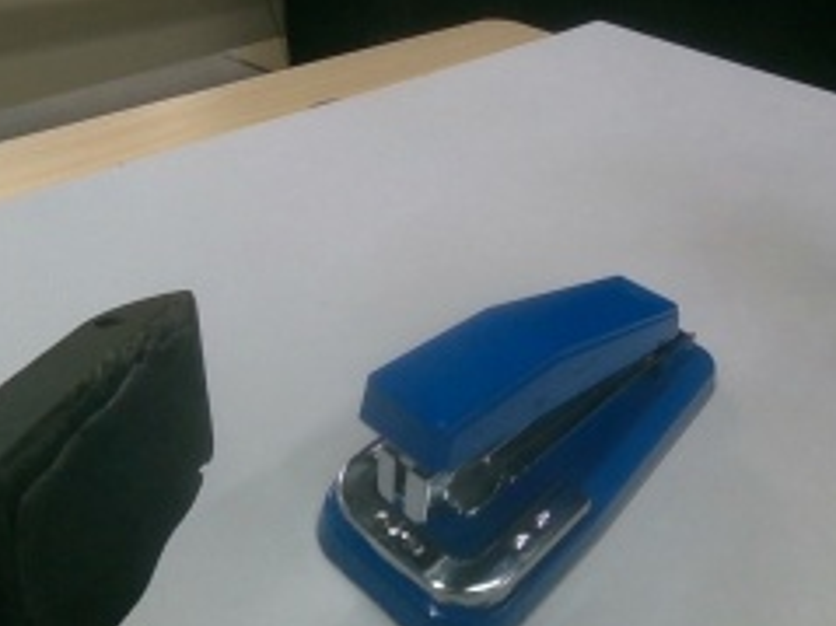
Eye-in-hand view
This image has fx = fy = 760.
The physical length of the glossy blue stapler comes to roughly 113 mm.
